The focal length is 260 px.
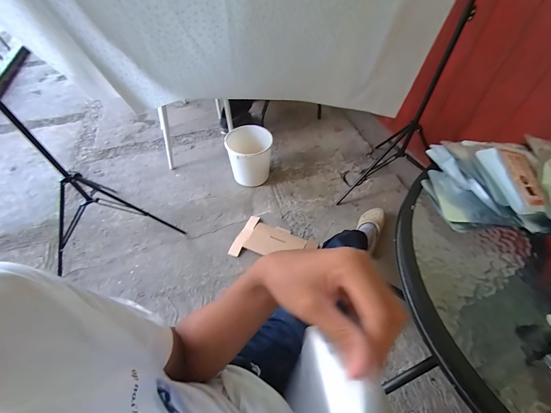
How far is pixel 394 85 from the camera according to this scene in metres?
1.069

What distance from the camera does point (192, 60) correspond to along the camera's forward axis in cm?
85.4

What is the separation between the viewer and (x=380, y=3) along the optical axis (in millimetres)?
853

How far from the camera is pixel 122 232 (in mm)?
1220

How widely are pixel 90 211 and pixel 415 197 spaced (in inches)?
56.10

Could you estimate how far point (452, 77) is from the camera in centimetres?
122.9

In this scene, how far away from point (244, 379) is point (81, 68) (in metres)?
1.054

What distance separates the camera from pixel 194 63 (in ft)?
2.861

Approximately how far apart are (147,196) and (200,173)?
11.70 inches

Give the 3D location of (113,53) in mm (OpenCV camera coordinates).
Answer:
(-488, -460, 781)

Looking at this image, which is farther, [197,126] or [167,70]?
[197,126]

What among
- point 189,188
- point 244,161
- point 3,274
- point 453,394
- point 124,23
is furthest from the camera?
point 189,188

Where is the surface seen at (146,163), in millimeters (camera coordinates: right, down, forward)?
(-744, -250, 1499)

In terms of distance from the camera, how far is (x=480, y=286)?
0.379 meters

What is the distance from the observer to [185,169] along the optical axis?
1.480 m

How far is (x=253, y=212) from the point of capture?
1303mm

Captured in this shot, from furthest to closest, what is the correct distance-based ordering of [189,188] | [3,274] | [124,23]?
[189,188] > [124,23] > [3,274]

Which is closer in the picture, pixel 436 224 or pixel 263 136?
pixel 436 224

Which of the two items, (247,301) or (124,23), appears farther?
(124,23)

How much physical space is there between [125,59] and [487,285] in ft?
3.467

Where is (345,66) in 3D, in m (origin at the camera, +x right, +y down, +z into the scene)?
(0.275, -0.549, 1.018)

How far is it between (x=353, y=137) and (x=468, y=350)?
153.1 centimetres

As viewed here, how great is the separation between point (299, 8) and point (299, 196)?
2.657 feet
